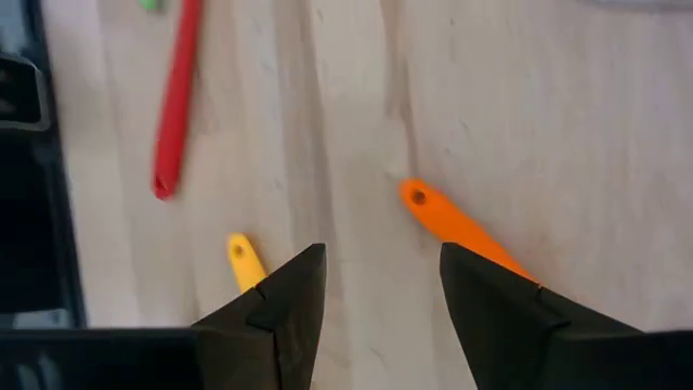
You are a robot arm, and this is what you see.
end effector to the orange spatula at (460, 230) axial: 0.061 metres
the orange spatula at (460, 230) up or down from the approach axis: Down
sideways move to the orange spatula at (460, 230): Right 0.046 metres
